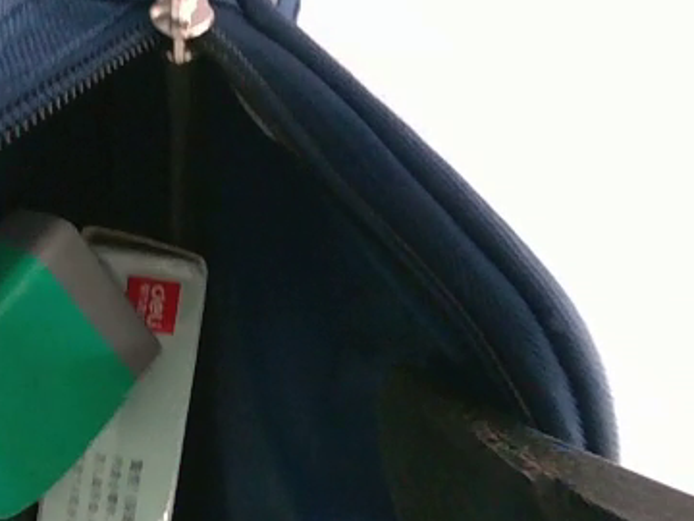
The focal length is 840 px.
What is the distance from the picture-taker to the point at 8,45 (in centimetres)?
12.0

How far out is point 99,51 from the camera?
127 millimetres

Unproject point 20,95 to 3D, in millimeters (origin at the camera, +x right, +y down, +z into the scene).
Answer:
(-49, -25, 119)

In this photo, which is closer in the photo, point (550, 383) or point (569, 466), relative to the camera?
point (569, 466)

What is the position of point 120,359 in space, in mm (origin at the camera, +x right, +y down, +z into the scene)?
(-44, 19, 158)

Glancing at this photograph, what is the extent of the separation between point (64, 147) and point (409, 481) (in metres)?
0.093

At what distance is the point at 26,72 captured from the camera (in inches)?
4.75

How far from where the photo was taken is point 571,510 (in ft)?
0.297

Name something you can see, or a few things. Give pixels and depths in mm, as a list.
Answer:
- red label [153, 305]: 172 mm

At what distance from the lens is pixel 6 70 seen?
0.119m

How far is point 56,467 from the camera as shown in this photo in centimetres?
15.3

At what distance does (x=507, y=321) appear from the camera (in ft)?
0.410

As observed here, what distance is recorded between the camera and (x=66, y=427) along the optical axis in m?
0.152
